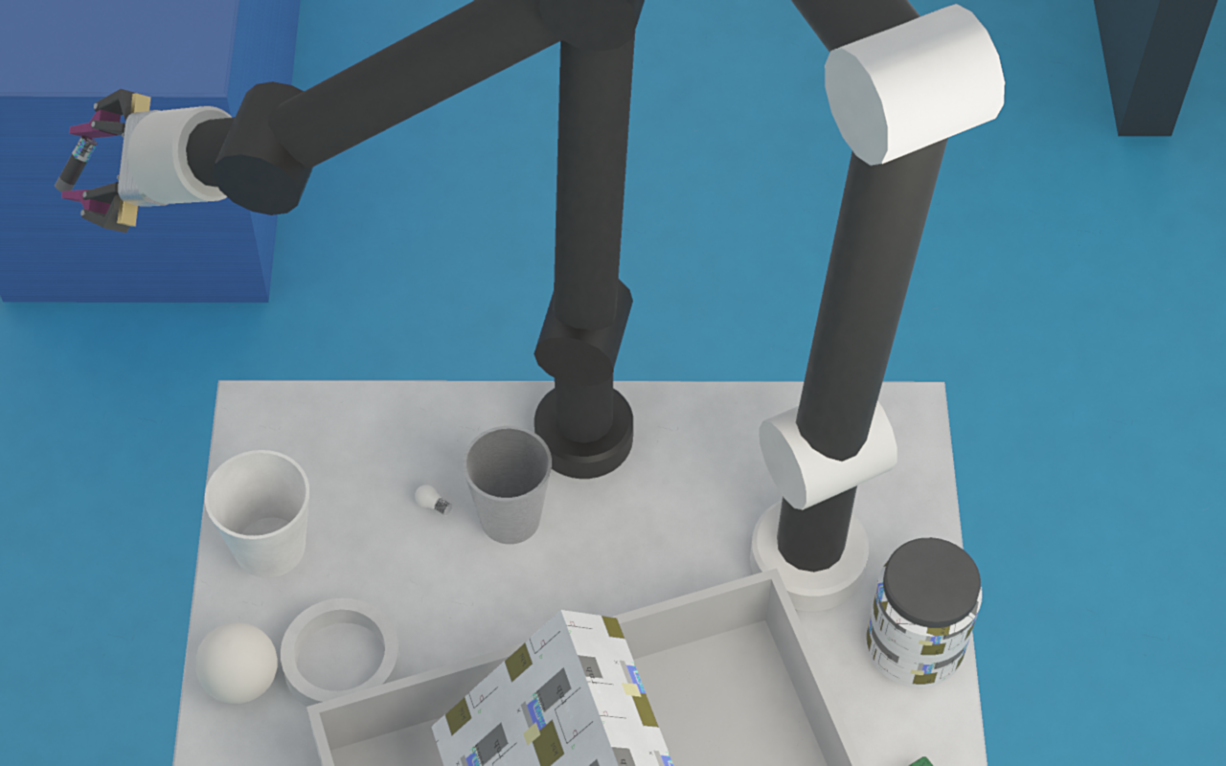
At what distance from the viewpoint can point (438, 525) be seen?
1895mm

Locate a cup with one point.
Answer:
(508,475)

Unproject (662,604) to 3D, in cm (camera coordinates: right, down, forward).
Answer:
(4.0, 18.2, 176.8)

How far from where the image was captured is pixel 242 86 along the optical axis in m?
2.815

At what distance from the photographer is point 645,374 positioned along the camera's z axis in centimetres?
298.9

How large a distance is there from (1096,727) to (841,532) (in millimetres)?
1037

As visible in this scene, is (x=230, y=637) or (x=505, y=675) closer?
(x=505, y=675)

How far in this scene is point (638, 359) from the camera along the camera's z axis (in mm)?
3004

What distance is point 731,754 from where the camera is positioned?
1772 millimetres

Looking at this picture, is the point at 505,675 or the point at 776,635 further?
the point at 776,635

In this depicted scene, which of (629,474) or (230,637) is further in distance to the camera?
(629,474)

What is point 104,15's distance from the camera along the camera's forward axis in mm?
2763

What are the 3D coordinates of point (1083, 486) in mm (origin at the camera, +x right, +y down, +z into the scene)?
(631, 139, 2894)

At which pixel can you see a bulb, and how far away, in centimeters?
(432, 500), 189.1 centimeters

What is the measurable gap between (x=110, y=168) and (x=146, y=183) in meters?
1.172

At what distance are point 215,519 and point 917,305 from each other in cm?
149.6

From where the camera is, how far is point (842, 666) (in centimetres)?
182.1

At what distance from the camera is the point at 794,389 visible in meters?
1.981

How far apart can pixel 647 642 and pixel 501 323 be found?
1285mm
